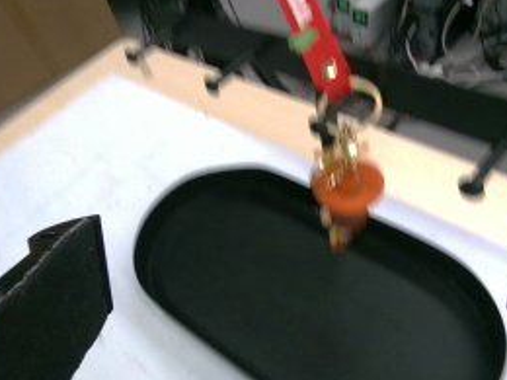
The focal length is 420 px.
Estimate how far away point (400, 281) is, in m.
0.322
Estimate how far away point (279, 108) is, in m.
0.497
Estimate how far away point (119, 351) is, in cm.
33.6
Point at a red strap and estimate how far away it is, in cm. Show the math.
Location: (312, 38)
Opposite edges: (297, 44), (331, 28)
Apparent size = sqrt((331 - 297)^2 + (44 - 28)^2) = 38 px
Actual size: about 1.7 cm
Distance = focal length * actual size / apparent size = 420 * 1.7 / 38 = 18.8 cm
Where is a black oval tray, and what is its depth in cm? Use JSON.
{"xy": [361, 328], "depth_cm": 30.7}
